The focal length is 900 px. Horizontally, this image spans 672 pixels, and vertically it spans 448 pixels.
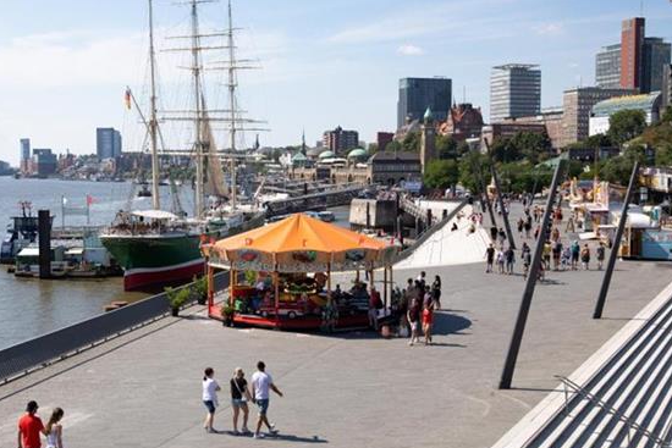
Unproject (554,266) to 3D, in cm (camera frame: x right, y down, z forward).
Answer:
(844, 165, 3516)

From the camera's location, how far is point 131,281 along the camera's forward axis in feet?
166

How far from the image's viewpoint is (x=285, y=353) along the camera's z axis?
20.0 meters

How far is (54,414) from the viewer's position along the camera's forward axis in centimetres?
1133

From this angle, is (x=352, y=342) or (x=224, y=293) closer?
(x=352, y=342)

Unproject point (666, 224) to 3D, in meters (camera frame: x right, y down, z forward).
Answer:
(23.39, 0.00, 64.52)

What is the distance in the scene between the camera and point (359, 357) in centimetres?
1974

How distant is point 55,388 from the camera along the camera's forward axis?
16.7 m

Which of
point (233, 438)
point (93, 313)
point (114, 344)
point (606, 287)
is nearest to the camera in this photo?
point (233, 438)

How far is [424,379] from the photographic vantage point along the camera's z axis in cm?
1750

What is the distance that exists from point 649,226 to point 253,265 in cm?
2034

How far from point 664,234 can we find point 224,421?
28.0 meters

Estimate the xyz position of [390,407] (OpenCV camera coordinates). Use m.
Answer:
(0.92, 3.12, 15.41)

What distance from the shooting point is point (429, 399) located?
1588 centimetres

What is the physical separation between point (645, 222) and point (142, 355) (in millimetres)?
24450

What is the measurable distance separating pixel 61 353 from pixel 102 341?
174cm

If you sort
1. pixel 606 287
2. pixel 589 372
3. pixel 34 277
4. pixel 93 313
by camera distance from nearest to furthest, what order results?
pixel 589 372
pixel 606 287
pixel 93 313
pixel 34 277

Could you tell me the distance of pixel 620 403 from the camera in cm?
1641

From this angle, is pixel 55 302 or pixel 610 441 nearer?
pixel 610 441

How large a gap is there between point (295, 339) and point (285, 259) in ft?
7.55

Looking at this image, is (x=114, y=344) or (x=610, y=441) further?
(x=114, y=344)

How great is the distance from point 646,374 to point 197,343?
390 inches

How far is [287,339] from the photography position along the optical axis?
70.9 feet
